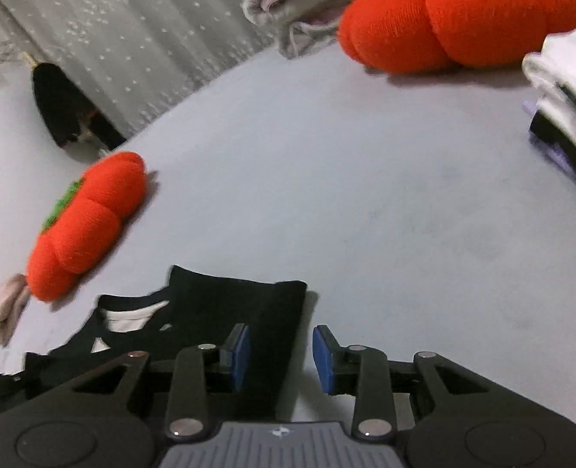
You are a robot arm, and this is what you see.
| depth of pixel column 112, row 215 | 49.3cm |
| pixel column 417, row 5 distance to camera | 24.6cm |
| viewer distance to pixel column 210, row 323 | 22.8cm |
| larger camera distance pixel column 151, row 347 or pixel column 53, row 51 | pixel column 53, row 51 |
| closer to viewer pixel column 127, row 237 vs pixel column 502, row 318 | pixel column 502, row 318 |
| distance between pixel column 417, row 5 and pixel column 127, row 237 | 52.7cm |
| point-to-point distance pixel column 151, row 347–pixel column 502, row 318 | 25.8cm |
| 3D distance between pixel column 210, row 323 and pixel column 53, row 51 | 292.2cm |
